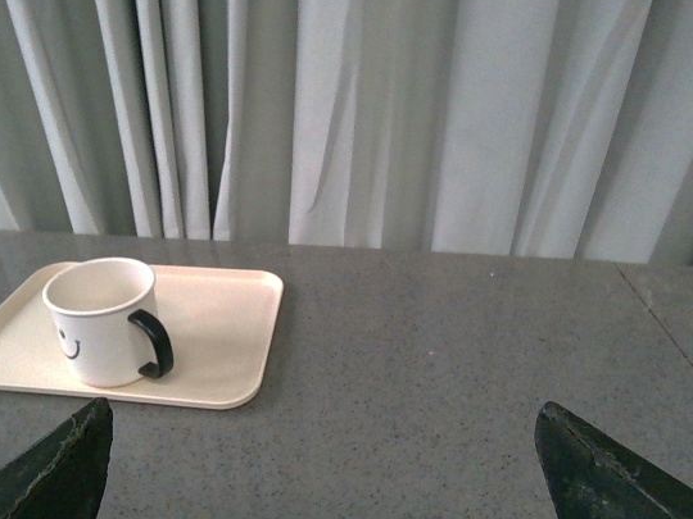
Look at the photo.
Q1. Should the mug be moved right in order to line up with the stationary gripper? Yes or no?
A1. yes

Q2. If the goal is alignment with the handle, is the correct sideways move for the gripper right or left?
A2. left

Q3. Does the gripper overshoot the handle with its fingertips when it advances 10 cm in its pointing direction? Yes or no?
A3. no

